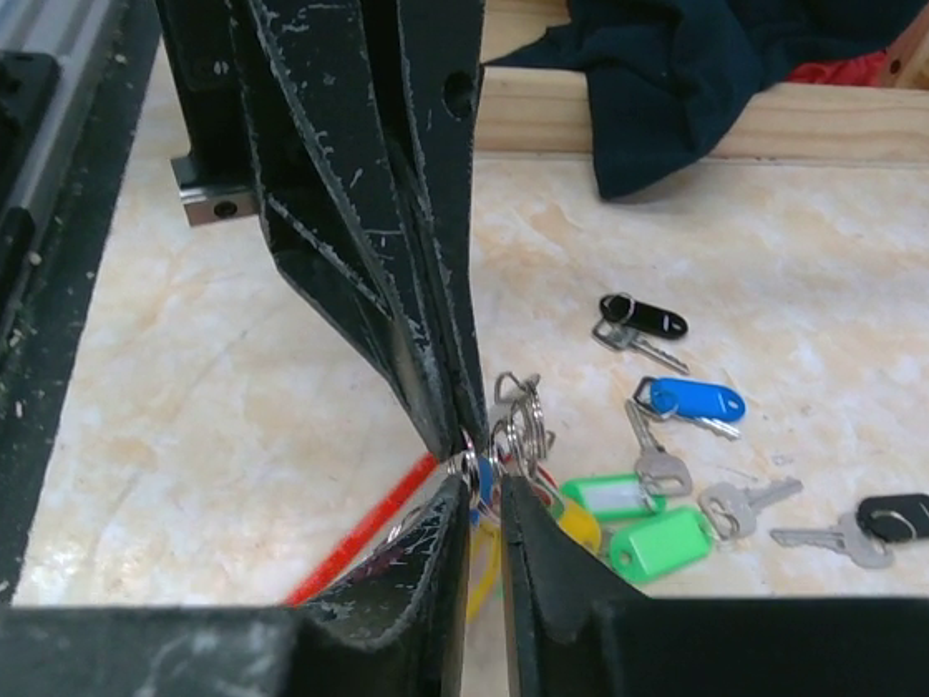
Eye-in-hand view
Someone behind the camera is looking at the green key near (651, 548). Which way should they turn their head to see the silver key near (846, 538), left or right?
Right.
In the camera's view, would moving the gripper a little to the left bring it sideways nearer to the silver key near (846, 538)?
No.
